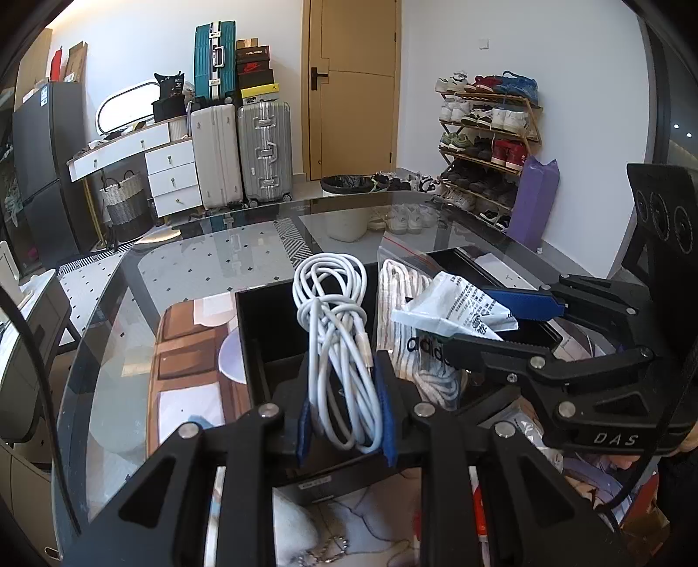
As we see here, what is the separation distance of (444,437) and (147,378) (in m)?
0.236

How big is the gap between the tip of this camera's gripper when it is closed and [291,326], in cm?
6.8

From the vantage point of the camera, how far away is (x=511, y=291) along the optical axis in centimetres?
14.5

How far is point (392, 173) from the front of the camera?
86.31 inches

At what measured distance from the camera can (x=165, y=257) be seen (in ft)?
1.150

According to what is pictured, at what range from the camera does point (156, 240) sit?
406mm

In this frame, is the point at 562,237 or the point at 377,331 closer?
the point at 377,331

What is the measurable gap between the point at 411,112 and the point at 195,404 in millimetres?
2600

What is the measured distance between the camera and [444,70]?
1.460m

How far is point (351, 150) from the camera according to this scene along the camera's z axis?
2.229 meters

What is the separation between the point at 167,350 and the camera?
0.668 feet

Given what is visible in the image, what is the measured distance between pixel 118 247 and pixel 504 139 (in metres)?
2.535

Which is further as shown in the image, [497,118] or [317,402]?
[497,118]

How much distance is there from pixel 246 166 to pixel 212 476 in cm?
182.3

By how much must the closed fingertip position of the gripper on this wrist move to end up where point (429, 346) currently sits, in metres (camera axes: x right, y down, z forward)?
(0.045, -0.004, 0.009)

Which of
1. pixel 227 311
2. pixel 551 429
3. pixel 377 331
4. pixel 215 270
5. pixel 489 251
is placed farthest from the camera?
pixel 489 251

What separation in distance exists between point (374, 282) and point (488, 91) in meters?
1.551

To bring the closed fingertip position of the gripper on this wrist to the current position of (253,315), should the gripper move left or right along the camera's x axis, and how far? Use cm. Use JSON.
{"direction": "left", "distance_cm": 6.1}

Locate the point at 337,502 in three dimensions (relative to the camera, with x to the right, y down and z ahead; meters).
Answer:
(-0.006, 0.123, 0.119)

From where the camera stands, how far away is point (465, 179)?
1.505m

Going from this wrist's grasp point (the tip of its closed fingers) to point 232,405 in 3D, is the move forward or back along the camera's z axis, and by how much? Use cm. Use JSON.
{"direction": "forward", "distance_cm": 3.9}

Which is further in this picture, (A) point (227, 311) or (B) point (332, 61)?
(B) point (332, 61)

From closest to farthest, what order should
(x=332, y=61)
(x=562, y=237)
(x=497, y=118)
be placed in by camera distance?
(x=497, y=118) < (x=562, y=237) < (x=332, y=61)

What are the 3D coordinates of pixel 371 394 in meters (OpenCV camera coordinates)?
(0.009, 0.040, 0.098)

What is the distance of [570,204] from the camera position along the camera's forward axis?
104.3 cm

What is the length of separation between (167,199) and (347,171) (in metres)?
1.598

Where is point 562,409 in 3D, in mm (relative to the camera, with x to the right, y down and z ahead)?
(77, 43, 66)
